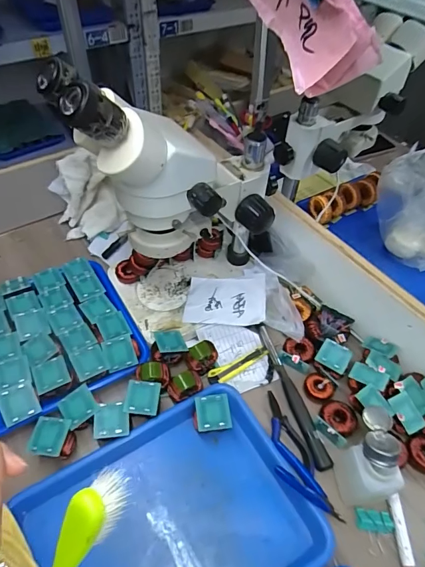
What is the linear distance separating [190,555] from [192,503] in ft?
0.179

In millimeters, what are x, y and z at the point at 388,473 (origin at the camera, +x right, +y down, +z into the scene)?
(201, 216, 442)

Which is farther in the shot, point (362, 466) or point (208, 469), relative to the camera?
point (208, 469)

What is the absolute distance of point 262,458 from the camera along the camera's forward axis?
52.9 cm

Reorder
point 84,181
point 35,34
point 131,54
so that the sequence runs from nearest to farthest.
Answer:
point 84,181, point 35,34, point 131,54

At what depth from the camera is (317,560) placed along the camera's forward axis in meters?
0.442

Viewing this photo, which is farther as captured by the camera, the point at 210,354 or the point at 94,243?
the point at 94,243

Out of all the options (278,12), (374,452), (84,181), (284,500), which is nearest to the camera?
(278,12)

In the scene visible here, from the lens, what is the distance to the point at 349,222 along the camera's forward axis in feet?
2.734

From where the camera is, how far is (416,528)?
0.506 metres

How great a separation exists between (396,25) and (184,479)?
31.73 inches

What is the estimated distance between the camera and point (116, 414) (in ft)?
1.707

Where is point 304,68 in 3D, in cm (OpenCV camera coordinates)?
(6.5, -15.3, 27.6)

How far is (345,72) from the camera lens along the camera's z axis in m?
0.259

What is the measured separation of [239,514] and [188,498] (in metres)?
0.068

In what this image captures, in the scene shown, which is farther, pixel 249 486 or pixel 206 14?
pixel 206 14

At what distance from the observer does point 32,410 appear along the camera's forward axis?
0.518 metres

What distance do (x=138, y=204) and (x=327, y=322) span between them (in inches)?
14.59

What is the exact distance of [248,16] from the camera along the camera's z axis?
1416 millimetres

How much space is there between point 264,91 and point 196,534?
927 mm

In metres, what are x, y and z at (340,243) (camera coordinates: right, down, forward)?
(0.212, -0.066, 0.644)

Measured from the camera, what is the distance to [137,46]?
4.256 feet

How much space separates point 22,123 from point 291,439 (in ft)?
4.570
